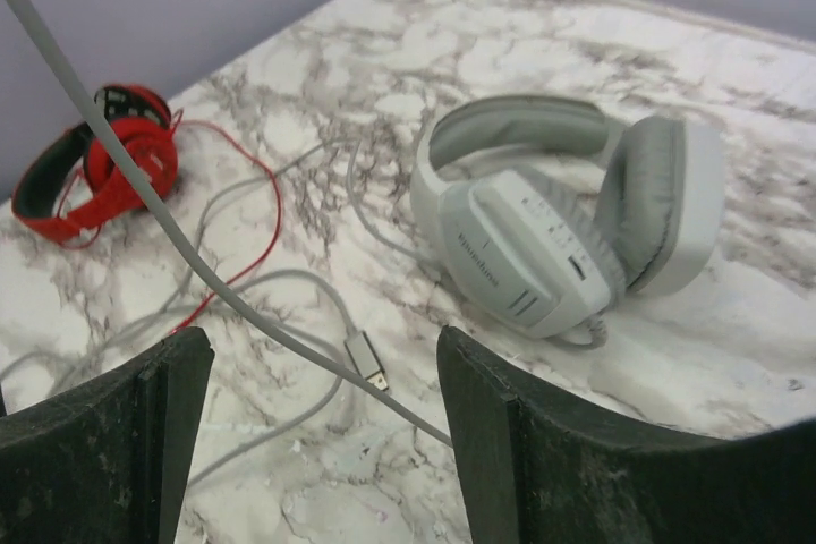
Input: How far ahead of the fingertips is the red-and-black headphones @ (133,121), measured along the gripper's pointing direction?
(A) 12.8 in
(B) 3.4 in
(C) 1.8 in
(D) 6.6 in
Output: A
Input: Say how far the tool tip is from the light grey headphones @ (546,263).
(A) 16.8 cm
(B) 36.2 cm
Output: A
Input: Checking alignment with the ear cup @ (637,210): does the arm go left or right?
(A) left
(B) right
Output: B
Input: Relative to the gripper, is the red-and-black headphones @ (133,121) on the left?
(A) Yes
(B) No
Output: A
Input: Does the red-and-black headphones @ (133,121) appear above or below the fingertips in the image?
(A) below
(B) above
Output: B
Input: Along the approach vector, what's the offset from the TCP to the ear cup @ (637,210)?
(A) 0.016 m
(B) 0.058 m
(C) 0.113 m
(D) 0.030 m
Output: C
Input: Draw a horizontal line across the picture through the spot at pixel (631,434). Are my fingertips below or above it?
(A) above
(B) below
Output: A
